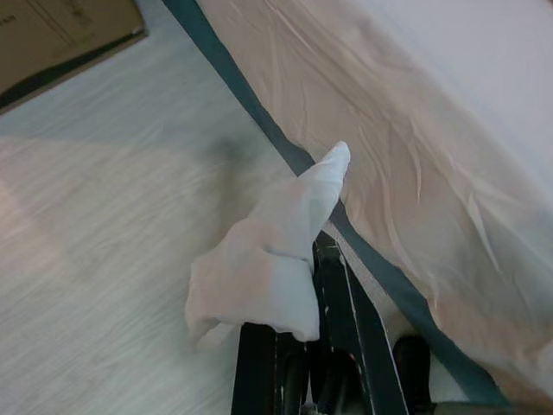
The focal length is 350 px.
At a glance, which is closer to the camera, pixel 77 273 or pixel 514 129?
pixel 514 129

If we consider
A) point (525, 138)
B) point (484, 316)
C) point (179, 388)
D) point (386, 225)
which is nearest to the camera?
point (525, 138)

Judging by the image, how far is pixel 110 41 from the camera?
2.478 feet

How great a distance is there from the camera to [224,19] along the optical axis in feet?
1.499

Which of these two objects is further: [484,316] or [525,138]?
[484,316]

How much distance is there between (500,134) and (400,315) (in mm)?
511

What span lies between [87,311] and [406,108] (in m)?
0.684

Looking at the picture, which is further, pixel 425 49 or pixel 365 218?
pixel 365 218

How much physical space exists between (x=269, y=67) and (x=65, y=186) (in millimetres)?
545

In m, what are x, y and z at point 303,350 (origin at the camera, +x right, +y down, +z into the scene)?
(0.004, 0.028, 0.067)

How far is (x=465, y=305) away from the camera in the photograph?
377 mm

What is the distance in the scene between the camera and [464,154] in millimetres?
278

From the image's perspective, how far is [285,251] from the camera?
74mm

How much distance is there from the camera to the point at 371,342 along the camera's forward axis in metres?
0.066

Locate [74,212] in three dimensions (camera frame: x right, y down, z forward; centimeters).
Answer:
(-42.4, 2.2, 71.9)

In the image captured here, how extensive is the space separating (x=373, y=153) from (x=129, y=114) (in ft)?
2.024

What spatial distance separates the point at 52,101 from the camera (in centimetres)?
78.8

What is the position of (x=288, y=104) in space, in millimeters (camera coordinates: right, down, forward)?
(8, -122, 442)

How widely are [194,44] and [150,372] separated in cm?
70.6

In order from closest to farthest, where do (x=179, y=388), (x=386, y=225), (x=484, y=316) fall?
(x=484, y=316), (x=386, y=225), (x=179, y=388)

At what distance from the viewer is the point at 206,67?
0.805 m

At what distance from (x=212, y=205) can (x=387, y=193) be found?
435 mm

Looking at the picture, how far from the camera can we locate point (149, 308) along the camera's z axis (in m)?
0.686
